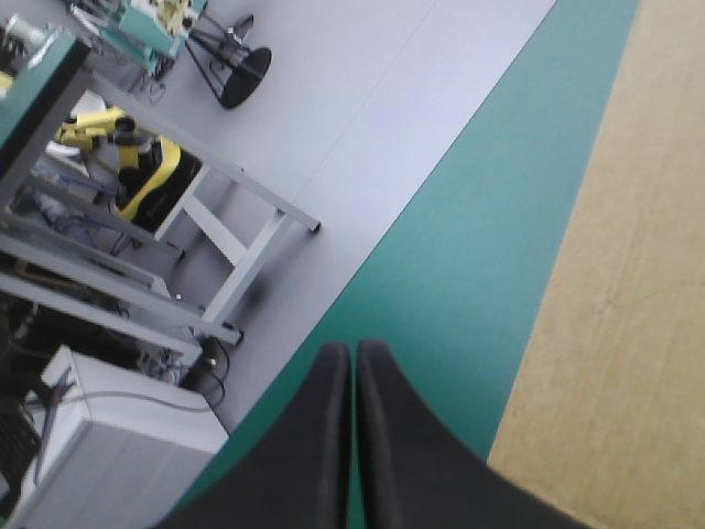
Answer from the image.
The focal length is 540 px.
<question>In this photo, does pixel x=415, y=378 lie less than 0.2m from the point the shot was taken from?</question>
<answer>Nope.</answer>
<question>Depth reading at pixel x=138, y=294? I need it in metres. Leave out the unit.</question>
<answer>1.81</answer>
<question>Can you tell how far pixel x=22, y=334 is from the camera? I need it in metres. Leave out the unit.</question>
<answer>1.86</answer>
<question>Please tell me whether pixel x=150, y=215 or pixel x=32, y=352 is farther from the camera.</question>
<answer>pixel x=150, y=215</answer>
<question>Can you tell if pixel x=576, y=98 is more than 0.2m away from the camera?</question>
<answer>Yep.</answer>
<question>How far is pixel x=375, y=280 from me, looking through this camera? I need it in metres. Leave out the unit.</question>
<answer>0.56</answer>
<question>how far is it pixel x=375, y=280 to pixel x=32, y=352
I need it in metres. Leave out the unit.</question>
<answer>1.72</answer>
